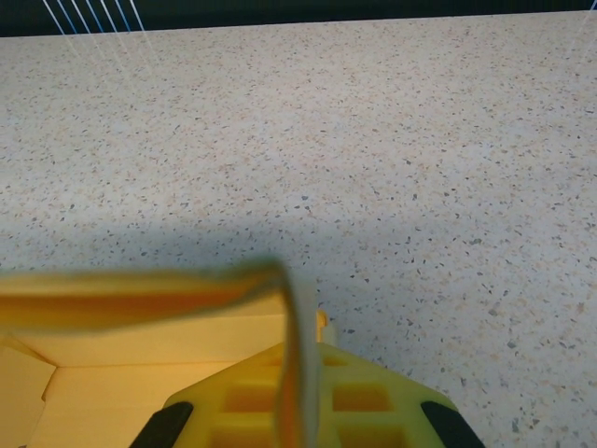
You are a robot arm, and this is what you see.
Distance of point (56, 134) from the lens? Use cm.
32.0cm
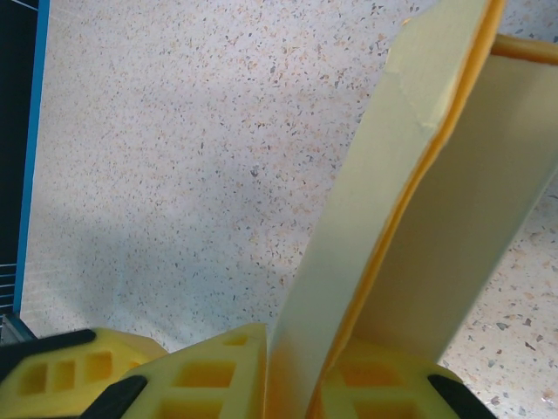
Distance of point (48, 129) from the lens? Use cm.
49.1cm
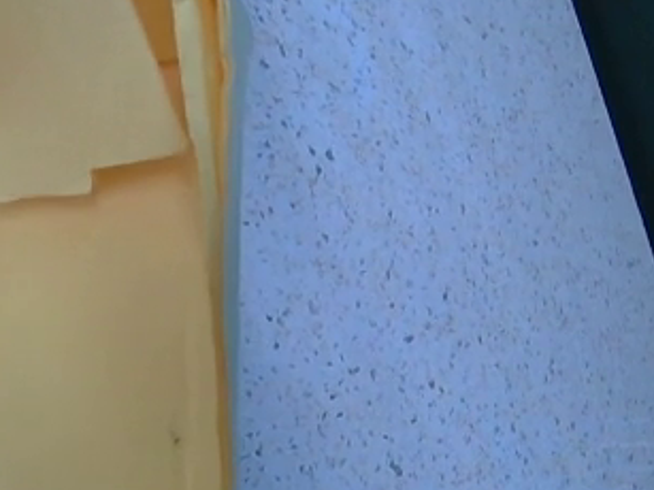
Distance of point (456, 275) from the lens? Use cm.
33.8cm
